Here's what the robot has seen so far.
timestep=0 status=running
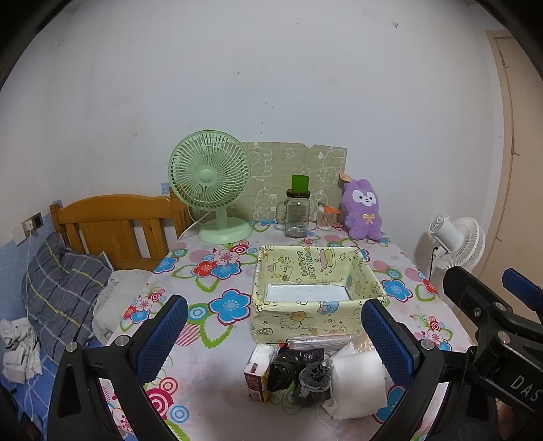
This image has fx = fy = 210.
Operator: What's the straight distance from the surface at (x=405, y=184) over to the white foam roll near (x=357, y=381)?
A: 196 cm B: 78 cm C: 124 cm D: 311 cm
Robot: B
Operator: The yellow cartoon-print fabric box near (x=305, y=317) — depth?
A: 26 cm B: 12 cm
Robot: A
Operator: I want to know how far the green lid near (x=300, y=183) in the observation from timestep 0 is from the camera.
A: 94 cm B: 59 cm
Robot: B
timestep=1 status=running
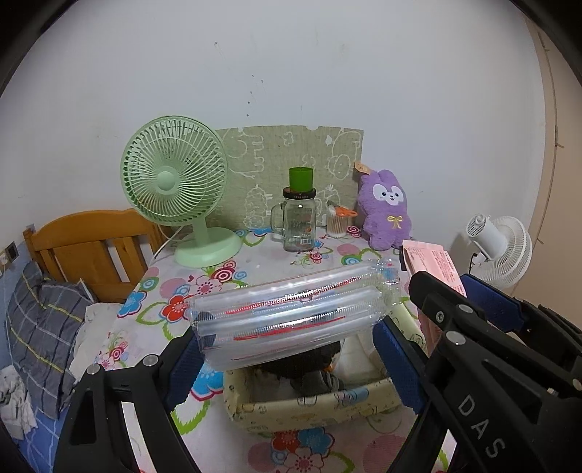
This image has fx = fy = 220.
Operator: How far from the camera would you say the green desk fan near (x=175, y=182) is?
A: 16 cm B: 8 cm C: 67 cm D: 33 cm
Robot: D
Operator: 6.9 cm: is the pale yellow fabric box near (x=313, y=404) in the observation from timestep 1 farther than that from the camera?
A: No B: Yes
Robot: B
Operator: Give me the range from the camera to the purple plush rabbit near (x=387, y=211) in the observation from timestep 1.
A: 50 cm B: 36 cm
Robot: A
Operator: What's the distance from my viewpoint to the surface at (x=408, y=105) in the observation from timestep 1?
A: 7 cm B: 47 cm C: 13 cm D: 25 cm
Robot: B
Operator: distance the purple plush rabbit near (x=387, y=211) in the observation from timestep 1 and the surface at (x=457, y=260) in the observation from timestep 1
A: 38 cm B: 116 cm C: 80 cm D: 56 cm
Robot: D
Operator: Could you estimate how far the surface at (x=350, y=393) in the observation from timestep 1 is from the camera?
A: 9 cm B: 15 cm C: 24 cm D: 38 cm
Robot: B
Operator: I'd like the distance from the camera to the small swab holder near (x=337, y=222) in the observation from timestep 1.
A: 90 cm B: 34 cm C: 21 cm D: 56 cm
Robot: D
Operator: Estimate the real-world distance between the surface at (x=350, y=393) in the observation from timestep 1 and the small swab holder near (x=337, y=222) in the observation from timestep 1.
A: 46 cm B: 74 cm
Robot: A
